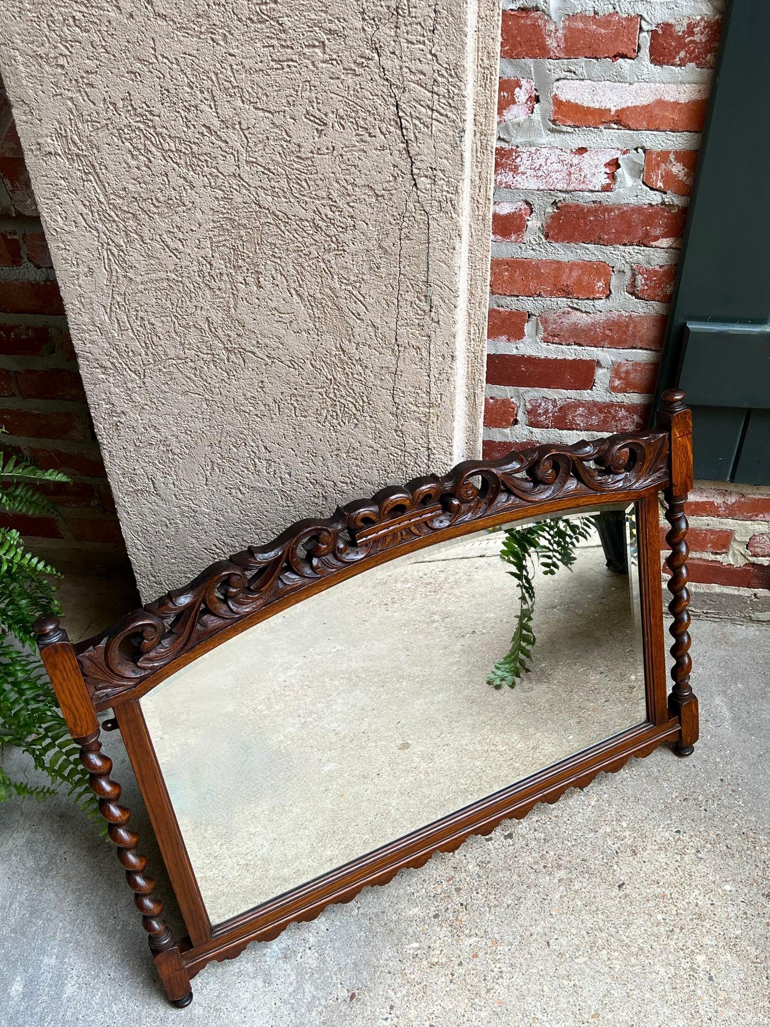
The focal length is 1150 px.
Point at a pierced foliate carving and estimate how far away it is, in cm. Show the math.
Position in the image: (361, 542)
Opposite edges: (78, 657), (657, 431)
Apparent size = sqrt((657 - 78)**2 + (657 - 431)**2) = 622 px
True size ~ 78.7 cm
Depth = focal length * true size / apparent size = 1150 * 78.7 / 622 = 145.5 cm
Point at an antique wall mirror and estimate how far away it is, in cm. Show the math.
Position in the image: (386, 683)
Opposite edges: (109, 832), (684, 524)
Apparent size = sqrt((684 - 109)**2 + (832 - 524)**2) = 652 px
True size ~ 90.6 cm
Depth = focal length * true size / apparent size = 1150 * 90.6 / 652 = 159.8 cm
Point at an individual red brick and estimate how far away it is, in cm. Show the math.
Position in the image: (629, 106)
Opposite edges: (553, 101), (703, 108)
Apparent size = sqrt((703 - 553)**2 + (108 - 101)**2) = 150 px
True size ~ 21.0 cm
Depth = focal length * true size / apparent size = 1150 * 21.0 / 150 = 161.0 cm
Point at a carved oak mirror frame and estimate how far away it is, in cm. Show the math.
Position in the image: (328, 565)
Opposite edges: (102, 806), (688, 482)
Apparent size = sqrt((688 - 102)**2 + (806 - 482)**2) = 670 px
True size ~ 87.5 cm
Depth = focal length * true size / apparent size = 1150 * 87.5 / 670 = 150.2 cm
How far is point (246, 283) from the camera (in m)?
1.424
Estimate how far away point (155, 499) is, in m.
1.589
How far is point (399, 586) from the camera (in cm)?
155.7
